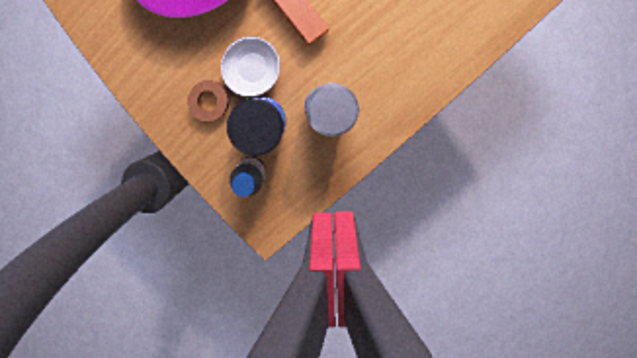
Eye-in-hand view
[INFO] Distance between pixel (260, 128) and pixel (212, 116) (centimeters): 12.5
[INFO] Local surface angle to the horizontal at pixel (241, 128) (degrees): 1
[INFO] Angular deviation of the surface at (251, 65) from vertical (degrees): 89
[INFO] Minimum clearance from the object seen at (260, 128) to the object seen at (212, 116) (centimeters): 2.1
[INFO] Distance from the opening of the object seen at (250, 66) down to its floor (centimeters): 2.7
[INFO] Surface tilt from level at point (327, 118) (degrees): 1
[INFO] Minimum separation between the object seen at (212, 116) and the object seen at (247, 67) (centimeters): 1.0
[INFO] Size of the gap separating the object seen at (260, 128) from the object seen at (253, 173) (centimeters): 2.0
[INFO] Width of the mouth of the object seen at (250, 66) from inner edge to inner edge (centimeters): 8.5
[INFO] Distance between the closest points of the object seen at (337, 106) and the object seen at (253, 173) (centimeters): 9.8
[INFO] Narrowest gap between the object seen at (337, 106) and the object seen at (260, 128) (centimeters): 3.1
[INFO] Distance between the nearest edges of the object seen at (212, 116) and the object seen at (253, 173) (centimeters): 7.4
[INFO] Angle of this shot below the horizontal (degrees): 76
